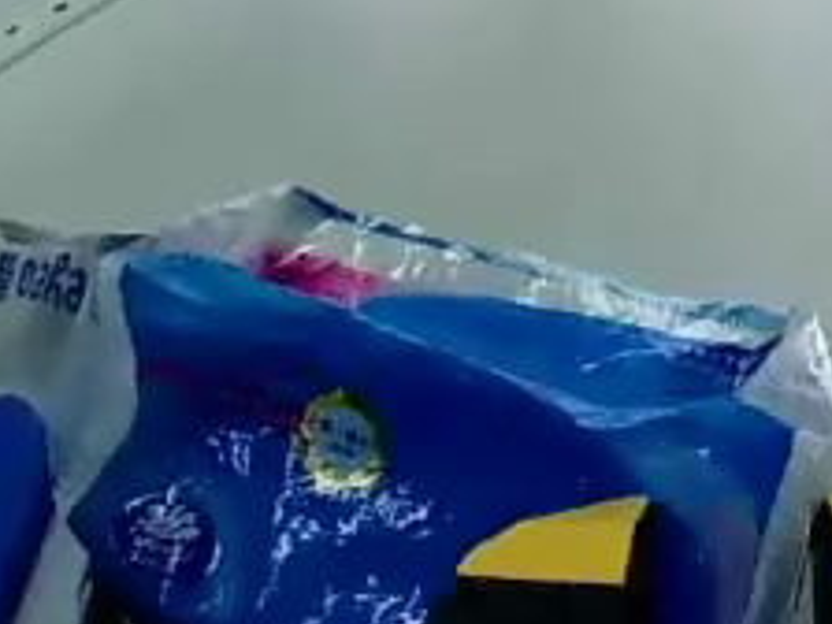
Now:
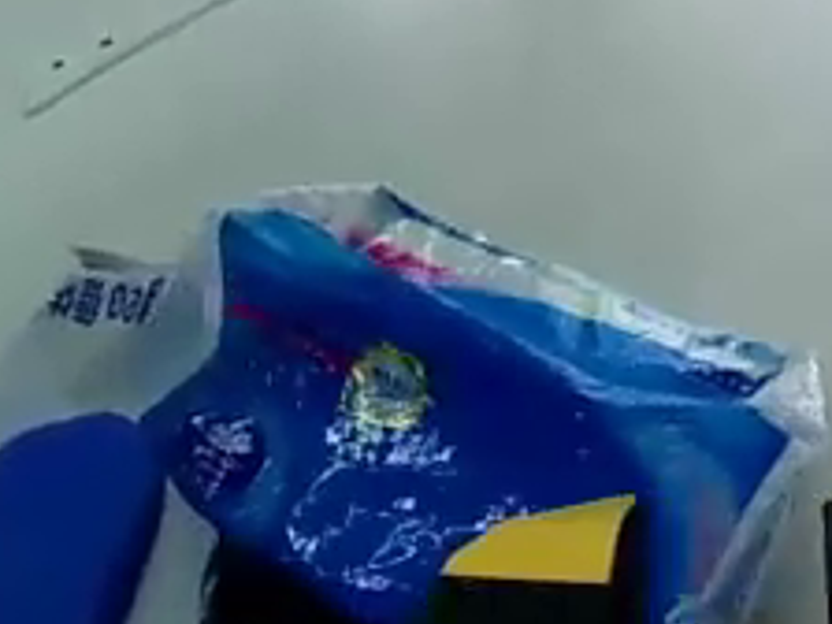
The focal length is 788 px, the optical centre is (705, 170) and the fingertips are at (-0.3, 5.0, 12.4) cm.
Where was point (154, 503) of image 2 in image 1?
[45, 493]
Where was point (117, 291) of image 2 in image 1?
[27, 266]
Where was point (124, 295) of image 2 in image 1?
[33, 271]
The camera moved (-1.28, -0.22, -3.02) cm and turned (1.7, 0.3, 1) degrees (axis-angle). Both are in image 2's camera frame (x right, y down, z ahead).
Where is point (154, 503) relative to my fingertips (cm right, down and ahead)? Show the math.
Match in image 1: (45, 493)
Lens distortion: too large to triangulate
Depth by eye: about 15.2 cm
Right of the camera: about -14.2 cm
Down from the camera: about 8.6 cm
From the fingertips = (right, down, depth) - fingertips = (-14.2, 8.6, 15.2) - (-0.3, 5.0, 12.4) = (-13.9, 3.6, 2.8) cm
Between the fingers? no
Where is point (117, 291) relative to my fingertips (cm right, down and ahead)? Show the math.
Match in image 1: (27, 266)
Lens distortion: too large to triangulate
Depth by eye: about 19.3 cm
Right of the camera: about -18.4 cm
Down from the camera: about 3.8 cm
From the fingertips = (right, down, depth) - fingertips = (-18.4, 3.8, 19.3) - (-0.3, 5.0, 12.4) = (-18.1, -1.2, 6.9) cm
Between the fingers? no
